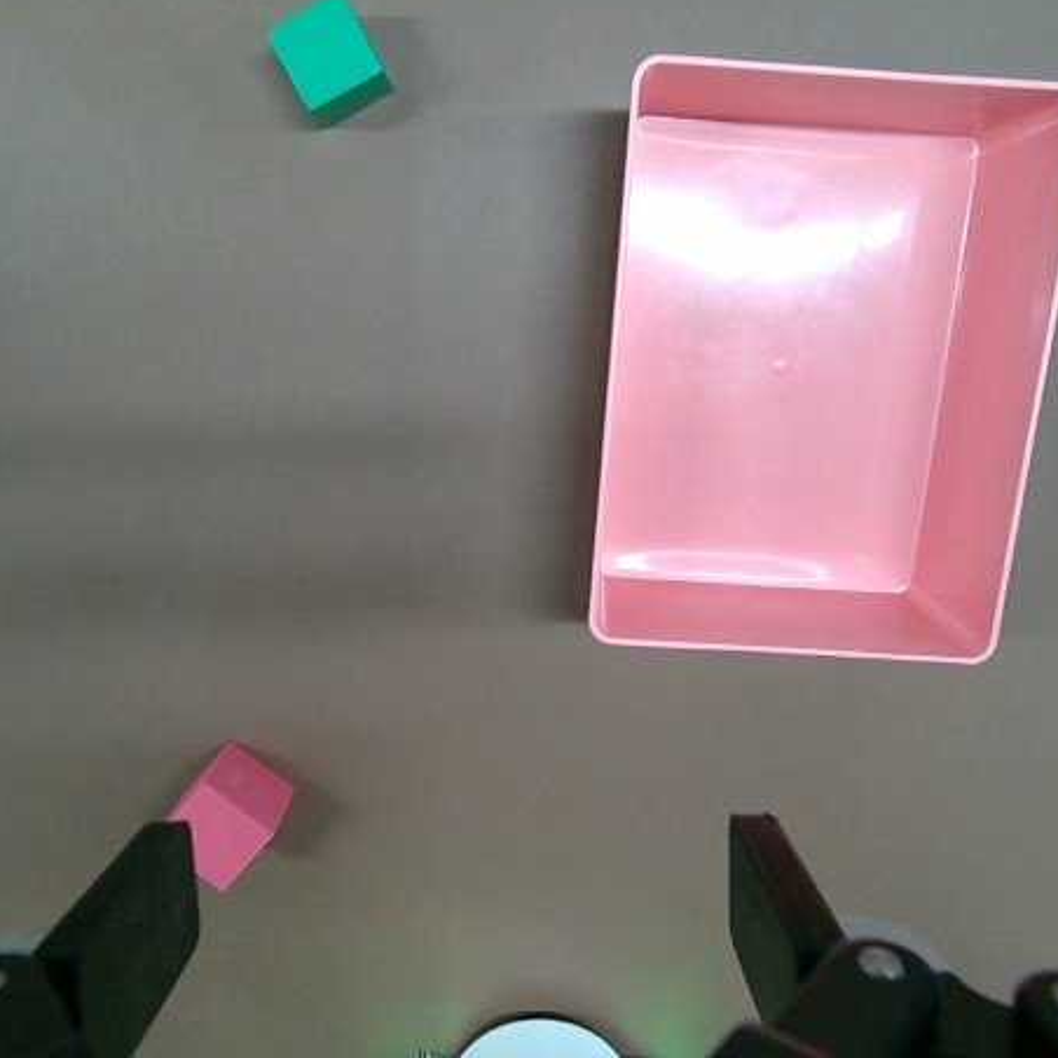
**How wide is the green cube at (x=333, y=64), so I know how far to open the claw?**
approx. 4.9 cm

